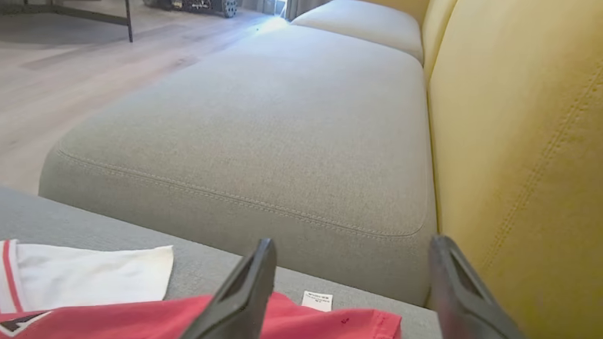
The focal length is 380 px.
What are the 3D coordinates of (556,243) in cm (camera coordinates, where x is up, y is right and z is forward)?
(-7.3, 25.8, 34.9)

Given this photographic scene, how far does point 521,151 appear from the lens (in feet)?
1.178

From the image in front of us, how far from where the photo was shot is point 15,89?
1.478m

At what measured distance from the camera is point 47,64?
1722 mm

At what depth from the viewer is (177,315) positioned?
0.231 m

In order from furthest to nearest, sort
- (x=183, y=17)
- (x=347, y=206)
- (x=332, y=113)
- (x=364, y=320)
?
(x=183, y=17)
(x=332, y=113)
(x=347, y=206)
(x=364, y=320)

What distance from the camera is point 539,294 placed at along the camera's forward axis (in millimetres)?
377

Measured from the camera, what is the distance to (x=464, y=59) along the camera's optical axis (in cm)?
76.7

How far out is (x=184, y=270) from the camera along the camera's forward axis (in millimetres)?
324

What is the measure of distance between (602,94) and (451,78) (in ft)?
1.842

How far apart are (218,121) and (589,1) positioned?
47.9 cm

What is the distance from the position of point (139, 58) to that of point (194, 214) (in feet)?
5.539

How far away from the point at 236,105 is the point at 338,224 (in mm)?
294

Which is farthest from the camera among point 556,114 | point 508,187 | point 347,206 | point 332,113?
point 332,113

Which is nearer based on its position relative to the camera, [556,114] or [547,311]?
[556,114]

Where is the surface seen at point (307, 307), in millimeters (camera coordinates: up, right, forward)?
(-107, 4, 285)

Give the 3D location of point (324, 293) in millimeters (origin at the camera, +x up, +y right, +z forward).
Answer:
(-110, 20, 327)

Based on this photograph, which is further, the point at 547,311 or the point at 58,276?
the point at 547,311

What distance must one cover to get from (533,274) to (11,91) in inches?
67.13

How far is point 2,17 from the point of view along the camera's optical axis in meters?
2.223

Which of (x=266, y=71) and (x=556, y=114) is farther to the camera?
(x=266, y=71)

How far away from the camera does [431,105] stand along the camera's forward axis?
1002mm

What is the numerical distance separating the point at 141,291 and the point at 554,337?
442 millimetres
